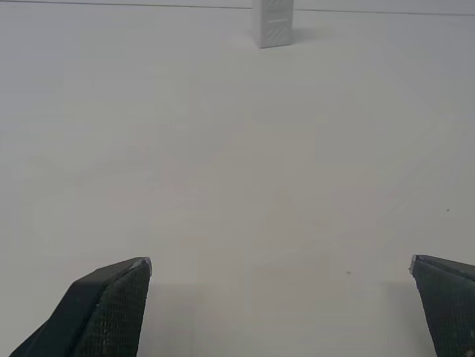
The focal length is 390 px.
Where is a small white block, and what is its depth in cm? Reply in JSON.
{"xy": [272, 24], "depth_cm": 23.4}
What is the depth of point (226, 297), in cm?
11.8
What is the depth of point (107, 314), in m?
0.073
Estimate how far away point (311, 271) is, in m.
0.125
